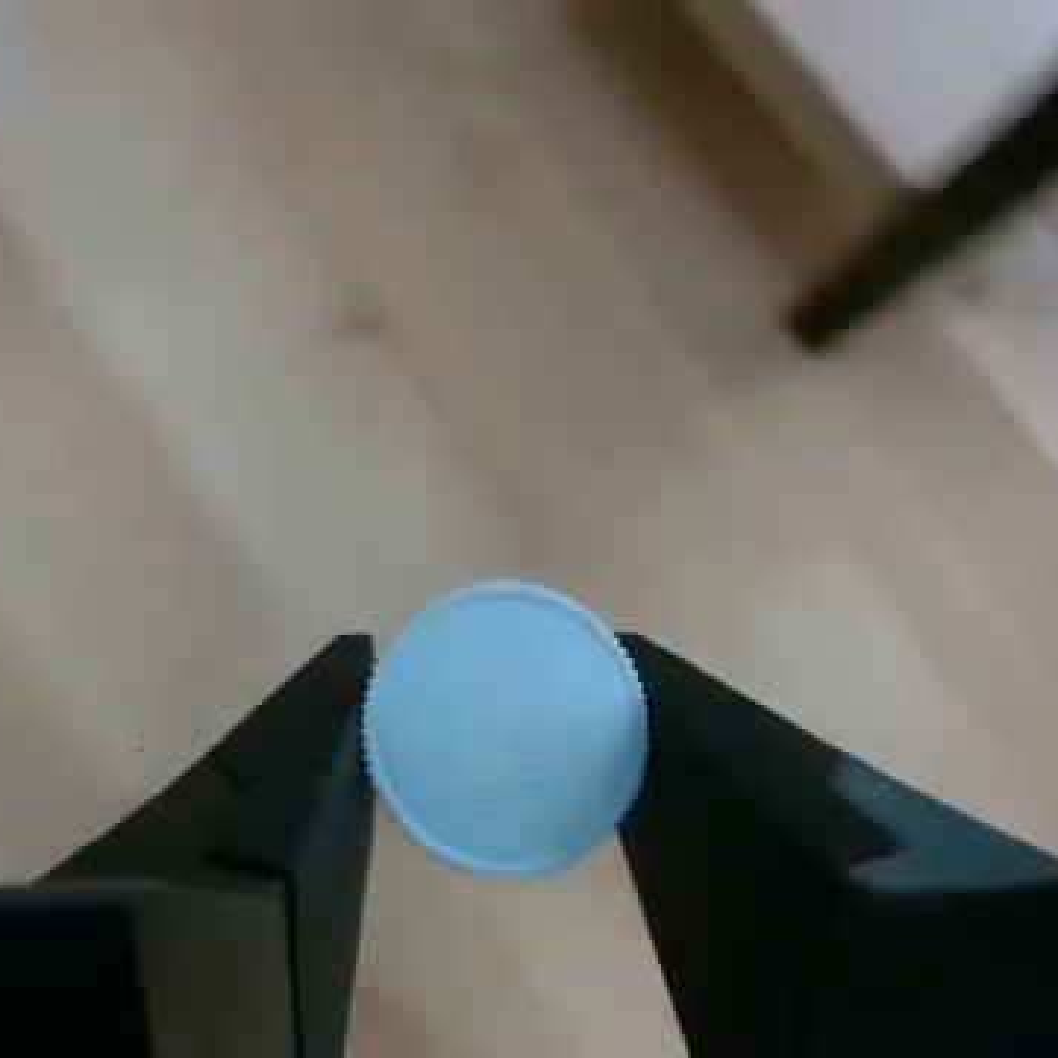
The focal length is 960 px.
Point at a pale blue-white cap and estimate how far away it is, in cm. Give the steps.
Pixel: (506, 715)
Opposite edges: (505, 583), (505, 874)
Size in pixels = 874 − 583 = 291 px
Physical size ≈ 2.7 cm
Depth = focal length × physical size / size in pixels = 960 × 2.7 / 291 = 8.9 cm
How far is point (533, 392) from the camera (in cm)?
18.1
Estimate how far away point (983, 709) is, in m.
0.172
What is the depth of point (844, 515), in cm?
17.7
